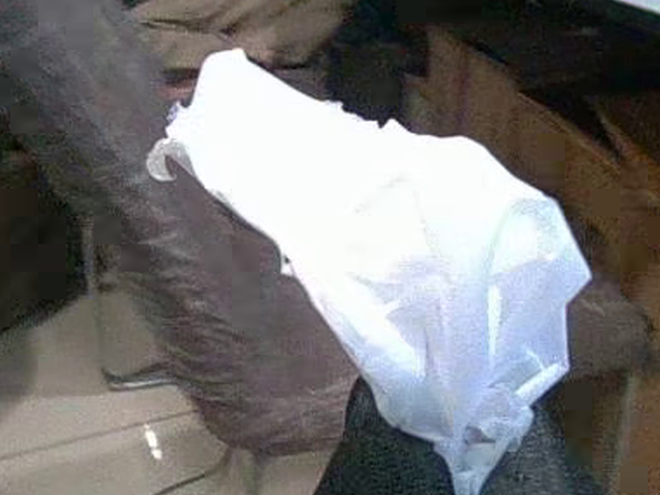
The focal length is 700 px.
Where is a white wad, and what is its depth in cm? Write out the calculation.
Position in the image: (388, 241)
Edges: (317, 307), (488, 152)
Size in the image = sqrt((488 - 317)**2 + (307 - 152)**2) = 231 px
Actual size ~ 2.7 cm
Depth = focal length * actual size / size in the image = 700 * 2.7 / 231 = 8.2 cm
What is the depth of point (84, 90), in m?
0.451
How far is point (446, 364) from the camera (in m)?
0.070
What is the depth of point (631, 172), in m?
0.749
